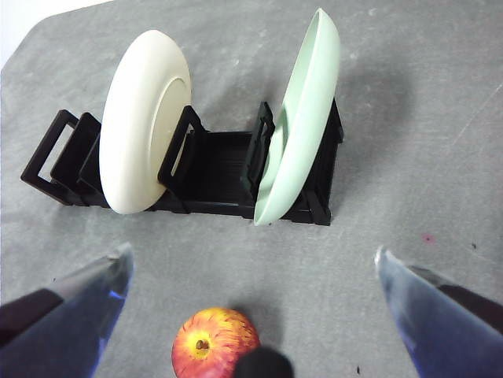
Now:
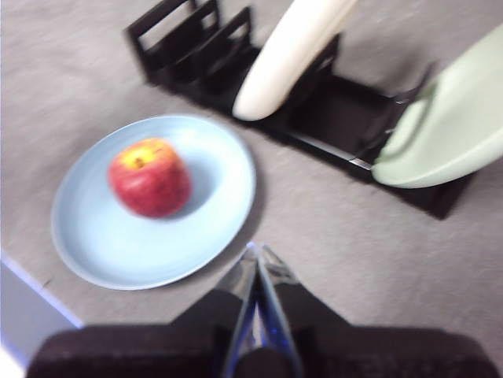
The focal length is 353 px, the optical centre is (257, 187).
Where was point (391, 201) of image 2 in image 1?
[286, 225]
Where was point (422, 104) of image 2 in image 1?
[282, 129]
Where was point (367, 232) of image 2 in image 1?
[273, 262]
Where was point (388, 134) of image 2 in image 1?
[262, 167]
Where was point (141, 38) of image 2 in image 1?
[40, 174]
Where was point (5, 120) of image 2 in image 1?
out of view
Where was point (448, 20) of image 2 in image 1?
[292, 35]
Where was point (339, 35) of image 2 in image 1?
[190, 105]
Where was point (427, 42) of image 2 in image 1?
[280, 64]
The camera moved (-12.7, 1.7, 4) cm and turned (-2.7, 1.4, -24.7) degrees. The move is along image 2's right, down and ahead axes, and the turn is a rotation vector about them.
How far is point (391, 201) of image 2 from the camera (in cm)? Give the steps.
Match in image 1: (286, 225)
Lens distortion: small
Without the rotation = (286, 225) rotated by (2.7, -1.4, 24.7) degrees = (263, 215)
Shift in x = 263 - 391 = -128 px
Pixels from centre = 263 - 257 = 6 px
Depth = (focal length * move right - pixels from centre * move ahead) / shift = (353 * (-12.7) - 6 * 4) / (-128) = (-4483.1 - 24) / (-128) = -4507.1 / (-128) = 35.2 cm
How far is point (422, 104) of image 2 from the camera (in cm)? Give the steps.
Match in image 1: (282, 129)
Lens distortion: small
Without the rotation = (282, 129) rotated by (2.7, -1.4, 24.7) degrees = (299, 127)
Shift in x = 299 - 422 = -123 px
Pixels from centre = 299 - 257 = 42 px
Depth = (focal length * move right - pixels from centre * move ahead) / shift = (353 * (-12.7) - 42 * 4) / (-123) = (-4483.1 - 168) / (-123) = -4651.1 / (-123) = 37.8 cm
